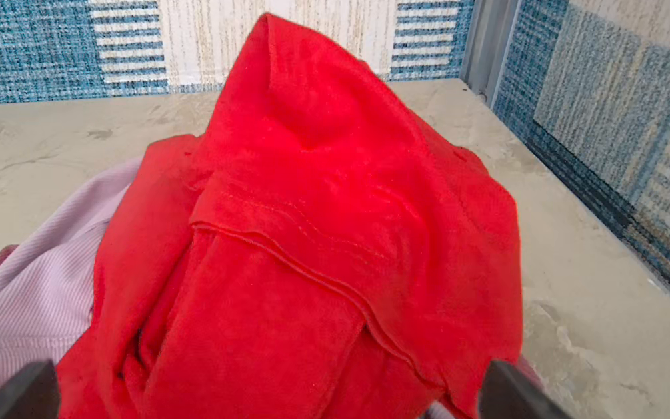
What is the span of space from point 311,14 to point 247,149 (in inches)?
13.17

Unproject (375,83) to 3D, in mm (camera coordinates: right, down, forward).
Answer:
(17, -52, 196)

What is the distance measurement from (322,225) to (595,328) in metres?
0.205

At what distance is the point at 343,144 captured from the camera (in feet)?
0.639

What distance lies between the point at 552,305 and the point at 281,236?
0.694 feet

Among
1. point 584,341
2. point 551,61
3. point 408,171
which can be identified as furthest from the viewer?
point 551,61

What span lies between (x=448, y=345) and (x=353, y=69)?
0.351 ft

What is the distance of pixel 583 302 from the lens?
300 mm

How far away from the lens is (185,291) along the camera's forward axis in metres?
0.134

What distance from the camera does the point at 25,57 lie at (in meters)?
0.415

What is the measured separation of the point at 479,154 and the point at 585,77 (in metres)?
0.111

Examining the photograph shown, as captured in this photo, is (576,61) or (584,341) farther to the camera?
(576,61)

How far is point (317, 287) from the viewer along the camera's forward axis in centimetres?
14.1

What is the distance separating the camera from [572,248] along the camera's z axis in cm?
33.2

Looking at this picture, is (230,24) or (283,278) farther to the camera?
(230,24)

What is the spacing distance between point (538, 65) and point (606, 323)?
0.856ft

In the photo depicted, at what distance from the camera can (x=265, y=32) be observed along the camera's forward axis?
188mm

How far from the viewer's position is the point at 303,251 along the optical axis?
0.474ft

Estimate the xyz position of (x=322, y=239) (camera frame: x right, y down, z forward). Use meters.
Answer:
(-0.005, 0.009, 0.152)

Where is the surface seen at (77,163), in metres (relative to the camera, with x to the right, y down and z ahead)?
(-0.215, -0.035, 0.346)

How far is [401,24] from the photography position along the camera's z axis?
491mm

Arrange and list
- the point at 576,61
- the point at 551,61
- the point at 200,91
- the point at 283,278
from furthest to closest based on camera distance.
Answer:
the point at 200,91, the point at 551,61, the point at 576,61, the point at 283,278

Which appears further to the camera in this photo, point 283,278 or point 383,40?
point 383,40
